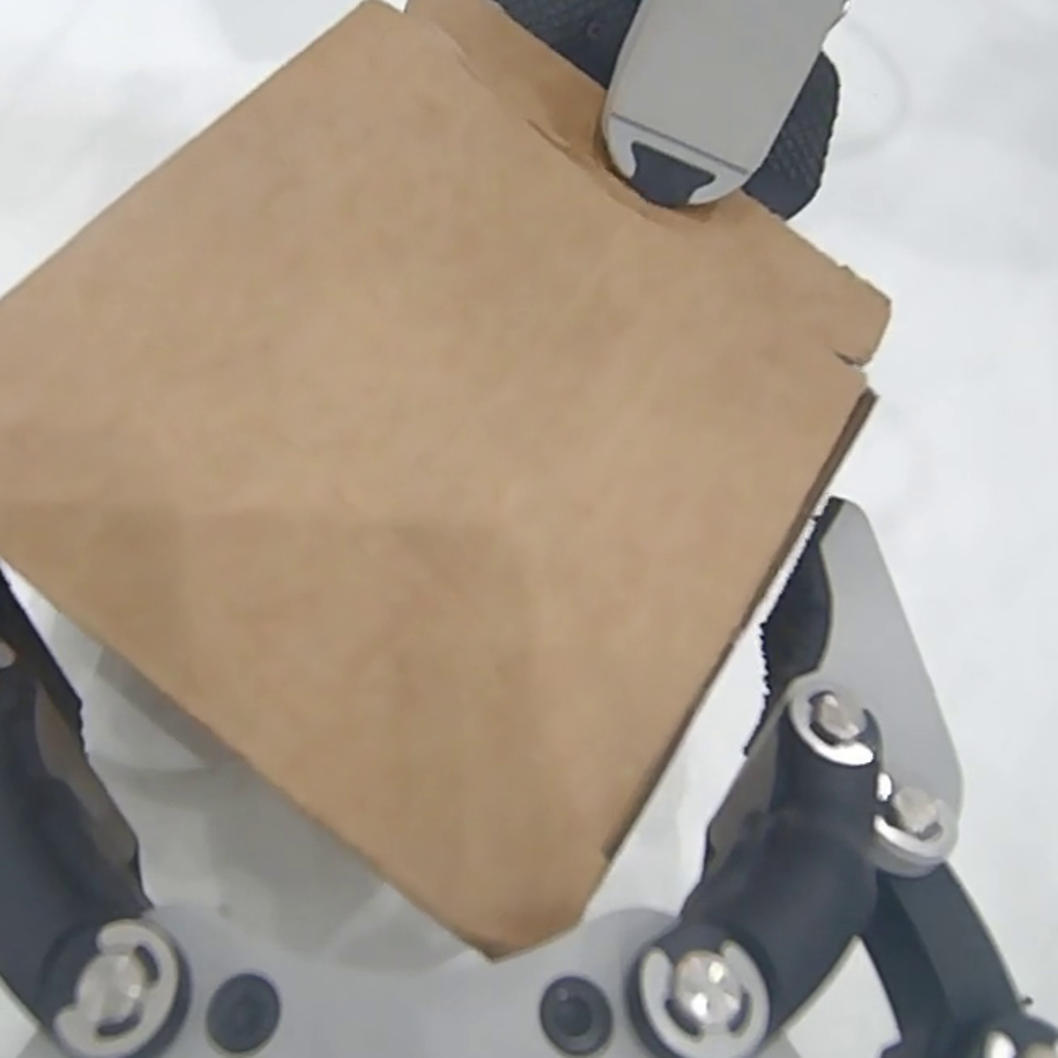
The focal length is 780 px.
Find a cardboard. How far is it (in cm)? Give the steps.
Pixel: (426, 450)
Endpoints: (140, 183), (720, 657)
Size in pixels = sqrt((720 - 140)^2 + (657 - 183)^2) = 749 px
Physical size ≈ 8.8 cm
Depth = focal length * physical size / size in pixels = 780 * 8.8 / 749 = 9.2 cm
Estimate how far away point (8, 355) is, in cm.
8.3
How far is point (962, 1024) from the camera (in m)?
0.064
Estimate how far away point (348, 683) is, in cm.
7.9
